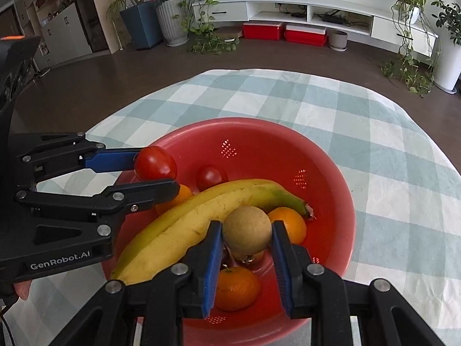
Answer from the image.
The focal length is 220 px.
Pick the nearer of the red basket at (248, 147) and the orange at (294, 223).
The orange

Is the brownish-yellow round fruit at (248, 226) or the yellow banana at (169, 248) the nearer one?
The brownish-yellow round fruit

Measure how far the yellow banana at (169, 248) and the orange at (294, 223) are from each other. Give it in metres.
0.10m

